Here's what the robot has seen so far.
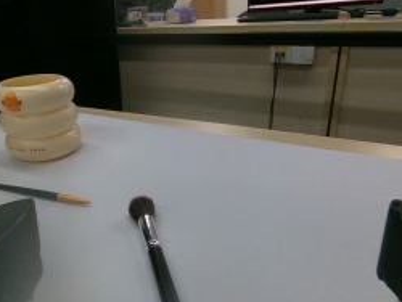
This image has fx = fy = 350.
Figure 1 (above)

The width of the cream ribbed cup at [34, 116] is 98mm.
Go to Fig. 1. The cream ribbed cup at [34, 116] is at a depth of 432mm.
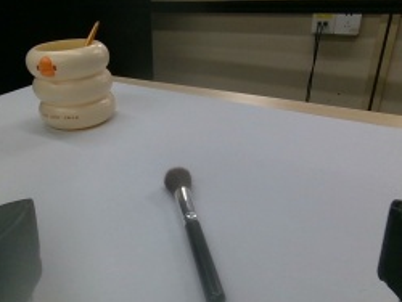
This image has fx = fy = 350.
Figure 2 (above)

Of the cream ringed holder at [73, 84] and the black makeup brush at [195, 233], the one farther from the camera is the cream ringed holder.
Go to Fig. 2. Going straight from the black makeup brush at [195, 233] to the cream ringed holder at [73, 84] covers 273mm.
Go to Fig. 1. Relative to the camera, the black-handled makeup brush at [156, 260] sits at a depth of 259mm.
